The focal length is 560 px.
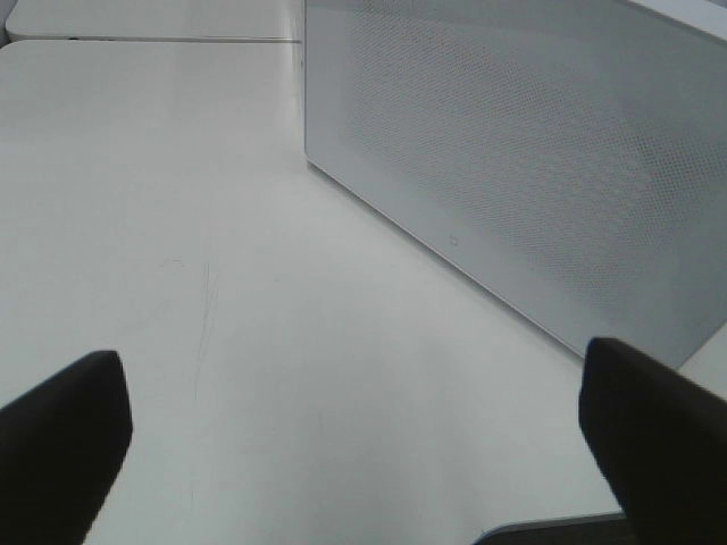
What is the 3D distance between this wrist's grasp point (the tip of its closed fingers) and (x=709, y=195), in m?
0.253

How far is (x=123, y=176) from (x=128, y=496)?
30.2cm

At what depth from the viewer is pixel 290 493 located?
14.05 inches

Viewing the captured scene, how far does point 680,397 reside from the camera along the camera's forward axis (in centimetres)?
9.2

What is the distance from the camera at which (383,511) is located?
1.160ft

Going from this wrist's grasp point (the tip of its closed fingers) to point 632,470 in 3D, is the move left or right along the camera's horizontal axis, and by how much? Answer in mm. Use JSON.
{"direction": "right", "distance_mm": 50}

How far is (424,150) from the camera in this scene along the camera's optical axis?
1.407ft

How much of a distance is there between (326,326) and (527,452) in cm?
17.0

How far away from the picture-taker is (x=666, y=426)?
9.4cm

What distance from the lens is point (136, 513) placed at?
0.343 m

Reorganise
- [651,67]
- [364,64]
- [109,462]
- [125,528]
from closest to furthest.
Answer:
[109,462] → [651,67] → [125,528] → [364,64]

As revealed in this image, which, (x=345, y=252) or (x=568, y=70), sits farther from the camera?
(x=345, y=252)

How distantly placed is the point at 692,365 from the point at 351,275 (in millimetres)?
277

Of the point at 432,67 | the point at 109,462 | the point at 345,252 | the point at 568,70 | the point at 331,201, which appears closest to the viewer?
the point at 109,462

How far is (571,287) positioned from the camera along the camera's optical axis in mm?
394

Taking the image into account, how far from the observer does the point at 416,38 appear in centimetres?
37.7

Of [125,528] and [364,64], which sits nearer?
[125,528]

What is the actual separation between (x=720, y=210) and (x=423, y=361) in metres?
0.220

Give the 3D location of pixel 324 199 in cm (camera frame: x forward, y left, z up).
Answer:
(53.5, 3.5, 4.6)

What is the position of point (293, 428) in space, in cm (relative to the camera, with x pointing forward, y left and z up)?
(38.5, 4.6, -12.4)

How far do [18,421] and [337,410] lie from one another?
1.057 ft

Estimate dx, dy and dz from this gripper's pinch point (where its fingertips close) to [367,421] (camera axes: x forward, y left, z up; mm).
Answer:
(271, -4, -90)

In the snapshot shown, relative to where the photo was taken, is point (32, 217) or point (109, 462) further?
point (32, 217)

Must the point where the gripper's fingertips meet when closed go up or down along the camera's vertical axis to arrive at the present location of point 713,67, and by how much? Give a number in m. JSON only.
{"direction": "up", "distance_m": 0.114}

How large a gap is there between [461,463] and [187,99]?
1.554 feet

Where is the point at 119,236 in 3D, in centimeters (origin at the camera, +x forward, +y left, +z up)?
(48.8, 20.9, 1.0)

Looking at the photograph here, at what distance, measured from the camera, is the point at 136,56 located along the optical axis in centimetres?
67.5
